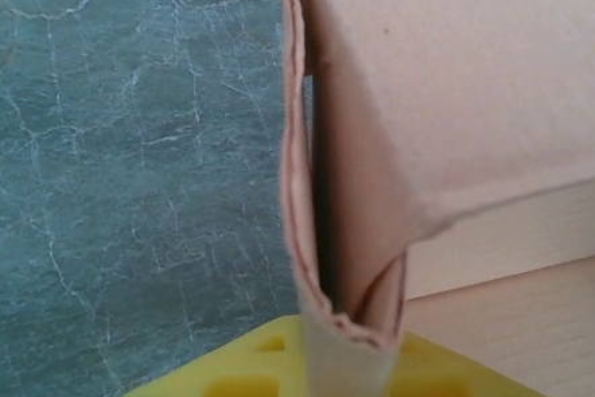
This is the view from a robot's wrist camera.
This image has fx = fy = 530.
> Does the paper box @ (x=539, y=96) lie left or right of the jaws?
right
